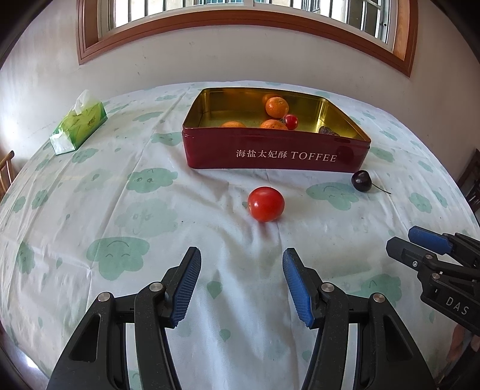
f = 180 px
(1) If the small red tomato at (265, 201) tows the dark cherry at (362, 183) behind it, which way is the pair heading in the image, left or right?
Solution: left
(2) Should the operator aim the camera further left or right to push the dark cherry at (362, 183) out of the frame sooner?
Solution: left
